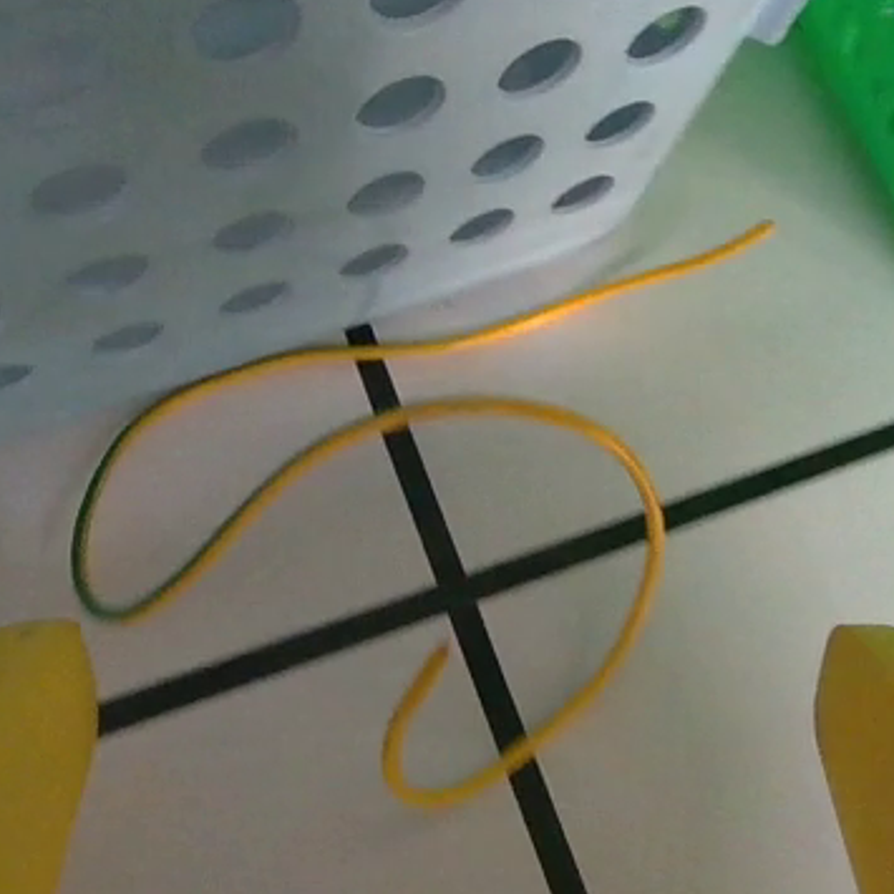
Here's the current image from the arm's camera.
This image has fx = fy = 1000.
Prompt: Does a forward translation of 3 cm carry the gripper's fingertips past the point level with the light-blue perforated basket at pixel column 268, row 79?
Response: yes

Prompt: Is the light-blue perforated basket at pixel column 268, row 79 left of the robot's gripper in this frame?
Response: yes

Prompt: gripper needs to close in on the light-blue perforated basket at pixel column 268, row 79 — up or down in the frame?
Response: up

